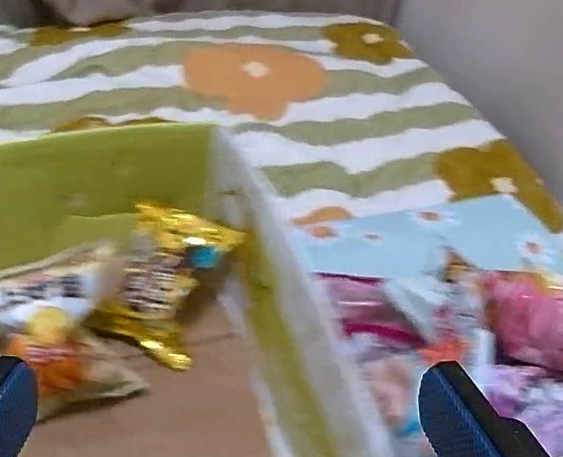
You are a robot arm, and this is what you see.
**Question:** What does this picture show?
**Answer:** It shows a robot gripper's view of an open box with a couple of shiny packets inside, beside a pile of colorful wrapped items on a flowery striped cover.

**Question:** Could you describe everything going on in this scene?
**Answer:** An open box with green inner walls and a brown bottom holds a shiny gold packet and another snack-like packet. To its right, a pile of pink, purple and white wrapped items sits by a light-blue surface with daisies. Underneath and behind is a green and white striped fabric with big orange and brown flowers, and two dark blue gripper tips show at the bottom edge.

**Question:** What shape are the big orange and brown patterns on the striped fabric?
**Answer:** Rounded-petal flowers

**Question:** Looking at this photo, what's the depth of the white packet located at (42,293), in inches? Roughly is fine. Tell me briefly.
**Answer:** Approximately 12 inches.

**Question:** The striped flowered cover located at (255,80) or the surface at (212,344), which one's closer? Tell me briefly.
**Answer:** Going with the surface at (212,344).

